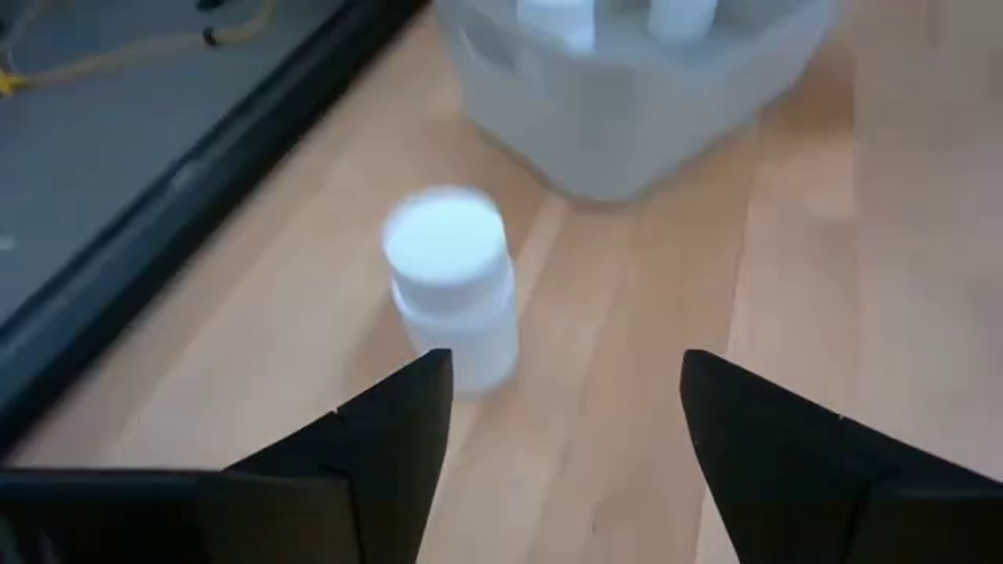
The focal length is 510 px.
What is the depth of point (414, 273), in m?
0.140
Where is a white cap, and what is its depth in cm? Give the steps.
Position in the image: (444, 229)
Edges: (390, 266), (504, 230)
Span in pixels = sqrt((504 - 390)^2 + (266 - 230)^2) = 120 px
True span: about 3.4 cm
Distance = focal length * true span / span in pixels = 510 * 3.4 / 120 = 14.4 cm
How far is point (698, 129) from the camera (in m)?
0.235
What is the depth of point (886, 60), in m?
0.303
